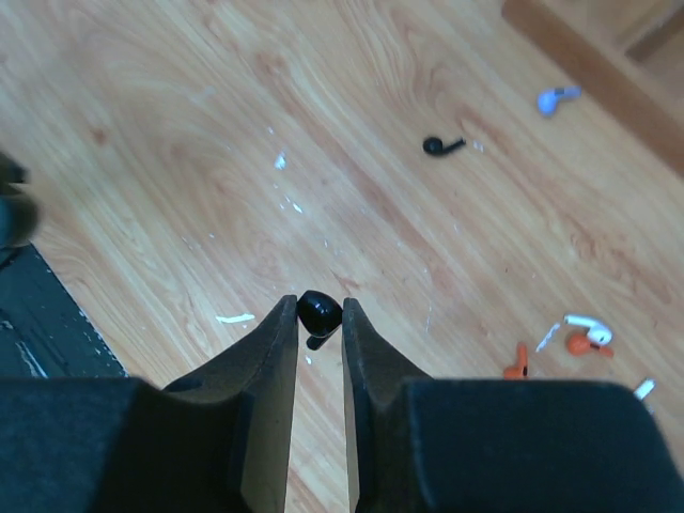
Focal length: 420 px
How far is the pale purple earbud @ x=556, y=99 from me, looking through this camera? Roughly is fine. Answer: roughly 31 centimeters
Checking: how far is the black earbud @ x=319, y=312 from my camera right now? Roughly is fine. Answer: roughly 14 centimeters
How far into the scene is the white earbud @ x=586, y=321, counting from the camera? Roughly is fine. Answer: roughly 31 centimeters
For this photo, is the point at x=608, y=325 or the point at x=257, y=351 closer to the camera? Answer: the point at x=257, y=351
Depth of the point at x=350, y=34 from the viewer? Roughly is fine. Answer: roughly 34 centimeters
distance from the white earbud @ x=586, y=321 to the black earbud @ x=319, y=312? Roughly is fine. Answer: roughly 25 centimeters
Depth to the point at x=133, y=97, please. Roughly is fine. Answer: roughly 37 centimeters
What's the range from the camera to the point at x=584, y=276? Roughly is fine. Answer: roughly 31 centimeters
